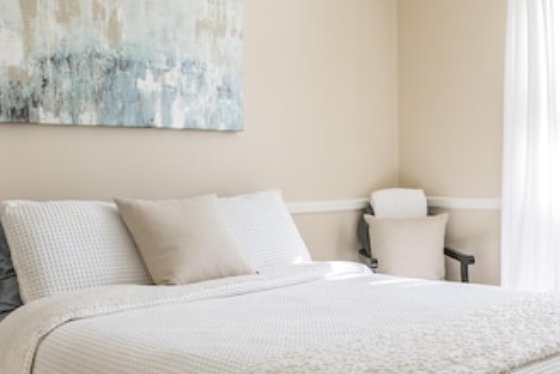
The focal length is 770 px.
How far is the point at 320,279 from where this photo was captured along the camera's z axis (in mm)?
3130

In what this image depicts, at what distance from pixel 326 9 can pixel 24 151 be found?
6.70 feet

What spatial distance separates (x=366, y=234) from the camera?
452 cm

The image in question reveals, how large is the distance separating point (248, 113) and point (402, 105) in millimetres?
1261

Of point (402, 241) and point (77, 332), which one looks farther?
point (402, 241)

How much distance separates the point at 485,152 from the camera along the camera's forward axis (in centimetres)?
439

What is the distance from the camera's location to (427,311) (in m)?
2.41

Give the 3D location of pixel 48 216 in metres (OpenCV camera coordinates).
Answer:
(-0.86, 0.11, 2.88)

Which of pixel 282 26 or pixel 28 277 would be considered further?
pixel 282 26

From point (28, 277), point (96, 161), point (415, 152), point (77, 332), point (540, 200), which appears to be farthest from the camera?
point (415, 152)

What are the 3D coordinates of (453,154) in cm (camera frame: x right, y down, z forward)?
(103, -19, 456)

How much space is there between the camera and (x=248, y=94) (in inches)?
158

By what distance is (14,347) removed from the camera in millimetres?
2410

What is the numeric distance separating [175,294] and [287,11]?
2.10 m

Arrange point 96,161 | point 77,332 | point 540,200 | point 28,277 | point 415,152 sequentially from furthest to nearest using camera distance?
point 415,152, point 540,200, point 96,161, point 28,277, point 77,332

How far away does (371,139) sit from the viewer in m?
4.73

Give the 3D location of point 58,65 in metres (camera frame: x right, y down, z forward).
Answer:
(-0.92, -0.50, 3.21)

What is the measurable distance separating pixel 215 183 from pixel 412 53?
5.50ft

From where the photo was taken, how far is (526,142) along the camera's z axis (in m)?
4.08

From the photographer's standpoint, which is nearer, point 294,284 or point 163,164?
point 294,284

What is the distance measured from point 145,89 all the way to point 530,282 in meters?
2.22

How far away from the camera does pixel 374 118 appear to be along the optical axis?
475 centimetres

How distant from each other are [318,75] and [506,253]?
1.44 meters
